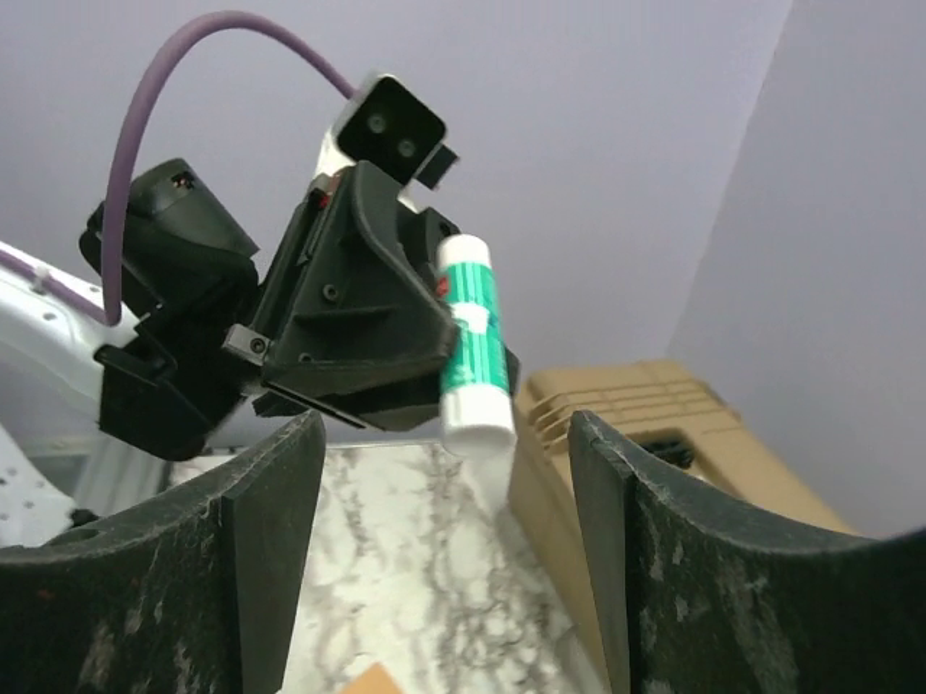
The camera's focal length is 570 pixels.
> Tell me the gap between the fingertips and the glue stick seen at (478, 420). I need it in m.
0.009 metres
